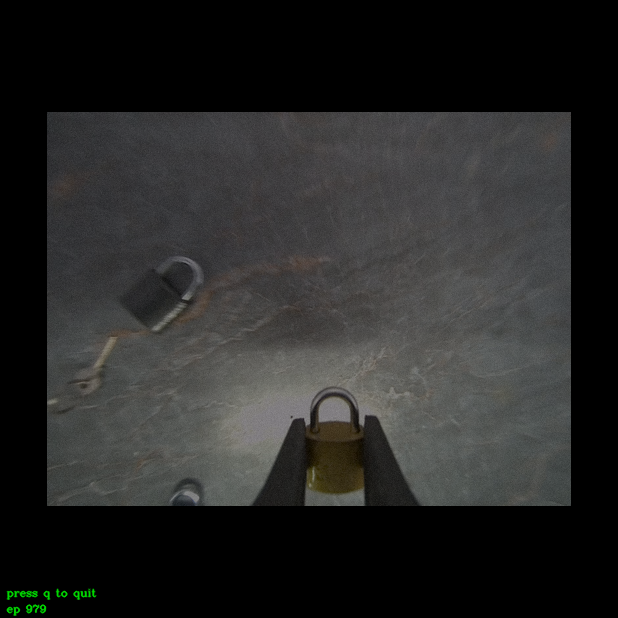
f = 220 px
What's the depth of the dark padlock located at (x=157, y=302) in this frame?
It's about 6.3 inches away.
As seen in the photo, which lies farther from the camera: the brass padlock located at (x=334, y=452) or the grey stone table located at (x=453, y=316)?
The grey stone table is the more distant one.
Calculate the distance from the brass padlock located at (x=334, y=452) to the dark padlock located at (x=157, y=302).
Around 5.8 inches, point to point.
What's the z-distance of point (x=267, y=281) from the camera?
It's about 6.8 inches away.
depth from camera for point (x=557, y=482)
7.3 inches from the camera.
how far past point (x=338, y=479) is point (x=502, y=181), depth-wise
Point (x=502, y=181) sits 4.3 inches further back.
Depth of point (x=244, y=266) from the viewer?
It's 6.7 inches away.
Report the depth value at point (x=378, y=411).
Maybe 7.0 inches.
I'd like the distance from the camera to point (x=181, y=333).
The camera is 6.8 inches from point (x=181, y=333).
